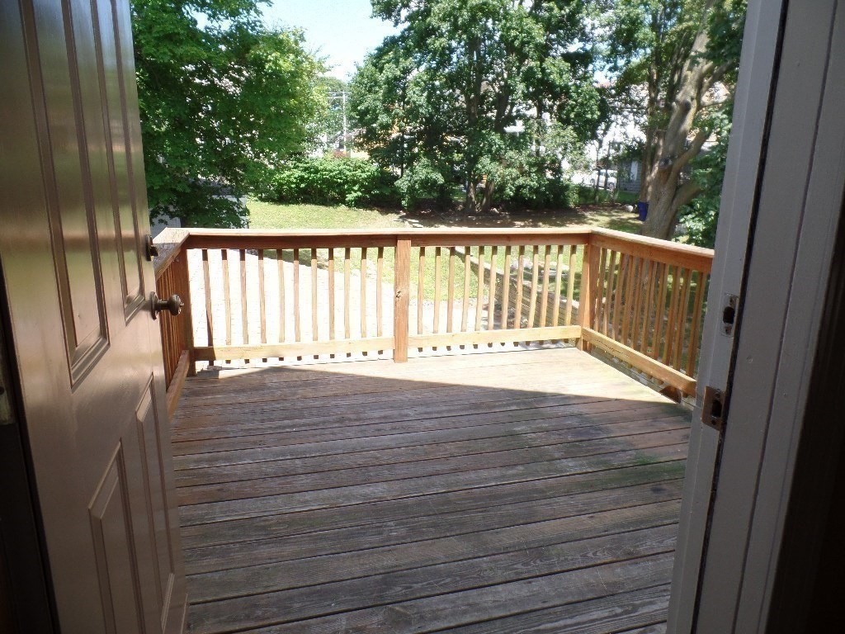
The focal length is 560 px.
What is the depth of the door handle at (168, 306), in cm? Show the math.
Opposite edges: (150, 306), (182, 306)
True size: about 7.9 cm
Size in pixels = 182 - 150 = 32 px
Distance from the camera = focal length * true size / size in pixels = 560 * 7.9 / 32 = 138.2 cm
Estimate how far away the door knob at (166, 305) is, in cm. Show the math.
Opposite edges: (150, 305), (182, 305)
True size: about 7.9 cm
Size in pixels = 182 - 150 = 32 px
Distance from the camera = focal length * true size / size in pixels = 560 * 7.9 / 32 = 138.2 cm
